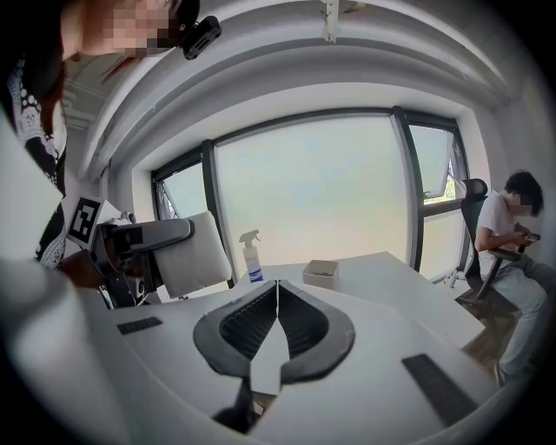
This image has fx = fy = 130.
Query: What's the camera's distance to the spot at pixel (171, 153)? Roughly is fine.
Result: 96 centimeters
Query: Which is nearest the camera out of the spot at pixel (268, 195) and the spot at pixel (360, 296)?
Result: The spot at pixel (360, 296)
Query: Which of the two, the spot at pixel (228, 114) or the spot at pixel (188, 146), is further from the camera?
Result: The spot at pixel (188, 146)
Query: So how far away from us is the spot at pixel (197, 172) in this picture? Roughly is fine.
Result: 111 centimeters
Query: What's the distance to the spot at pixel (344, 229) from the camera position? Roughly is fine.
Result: 95 centimeters
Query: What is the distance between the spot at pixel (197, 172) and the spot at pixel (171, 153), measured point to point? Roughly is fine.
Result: 32 centimeters
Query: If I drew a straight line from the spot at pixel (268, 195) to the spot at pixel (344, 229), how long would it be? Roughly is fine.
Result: 64 centimeters
